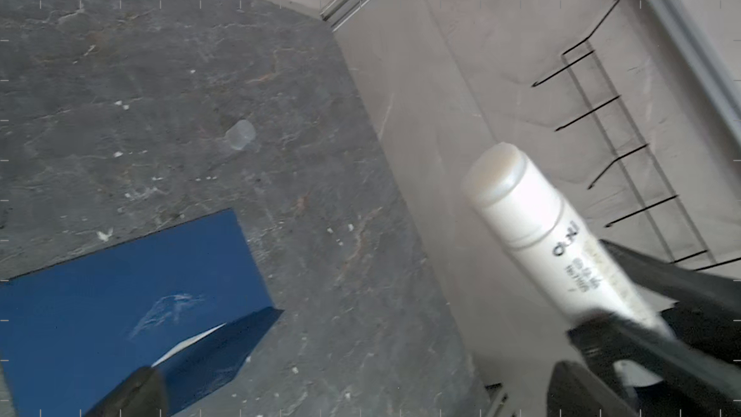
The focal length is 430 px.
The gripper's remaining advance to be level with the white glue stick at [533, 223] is 4.1 centimetres.
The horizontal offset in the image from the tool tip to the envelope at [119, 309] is 18.7 centimetres left.
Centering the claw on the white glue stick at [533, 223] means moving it 5.3 centimetres right and 1.3 centimetres up.
